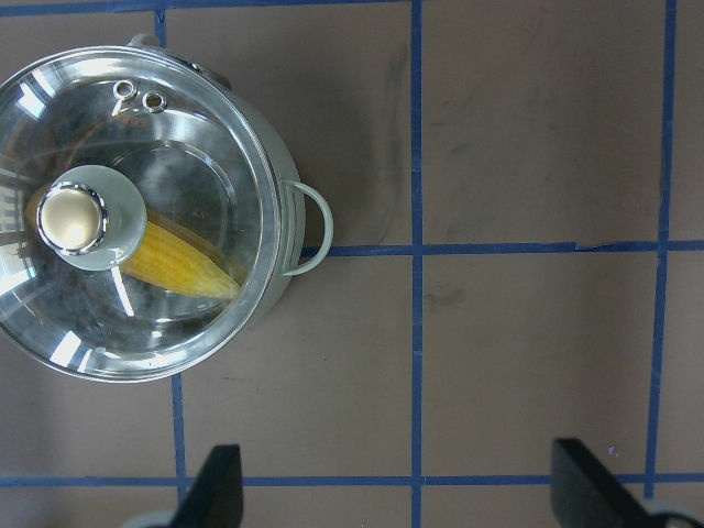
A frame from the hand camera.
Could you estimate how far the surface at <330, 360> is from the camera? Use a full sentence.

From the viewpoint of this photo, the surface at <330, 360> is 510 millimetres away.

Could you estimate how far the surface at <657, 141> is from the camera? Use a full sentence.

From the viewpoint of this photo, the surface at <657, 141> is 480 millimetres away.

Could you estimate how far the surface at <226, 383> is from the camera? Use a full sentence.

From the viewpoint of this photo, the surface at <226, 383> is 515 millimetres away.

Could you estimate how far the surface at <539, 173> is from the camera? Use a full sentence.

From the viewpoint of this photo, the surface at <539, 173> is 485 millimetres away.

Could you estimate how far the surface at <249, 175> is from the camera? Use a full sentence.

From the viewpoint of this photo, the surface at <249, 175> is 373 millimetres away.

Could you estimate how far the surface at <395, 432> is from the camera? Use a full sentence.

From the viewpoint of this photo, the surface at <395, 432> is 517 millimetres away.

